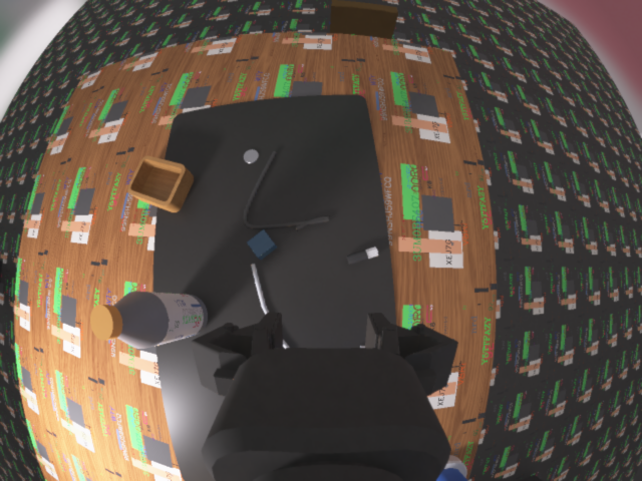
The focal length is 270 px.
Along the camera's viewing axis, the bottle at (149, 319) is 20.3 cm out.
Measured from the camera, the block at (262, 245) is 33.1 cm away.
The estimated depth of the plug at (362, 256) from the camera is 33.8 cm.
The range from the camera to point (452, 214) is 36.9 cm.
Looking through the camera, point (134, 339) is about 18.9 cm away.
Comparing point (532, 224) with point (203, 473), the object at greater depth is point (532, 224).
